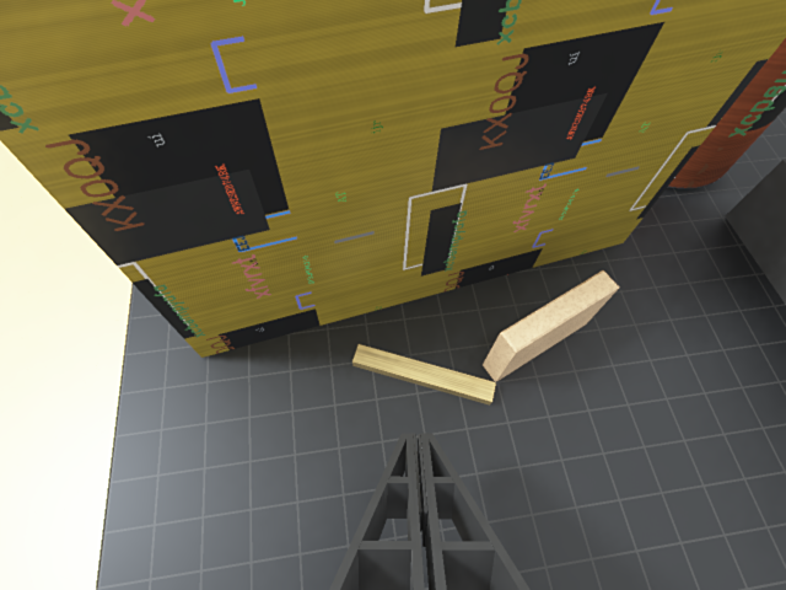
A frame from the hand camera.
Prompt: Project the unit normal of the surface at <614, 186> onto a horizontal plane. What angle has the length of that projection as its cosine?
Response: 0 deg.

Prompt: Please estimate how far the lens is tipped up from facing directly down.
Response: 28 deg.

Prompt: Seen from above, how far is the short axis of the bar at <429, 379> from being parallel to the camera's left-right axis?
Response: 76 deg.

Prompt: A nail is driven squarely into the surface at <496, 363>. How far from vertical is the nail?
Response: 90 deg.

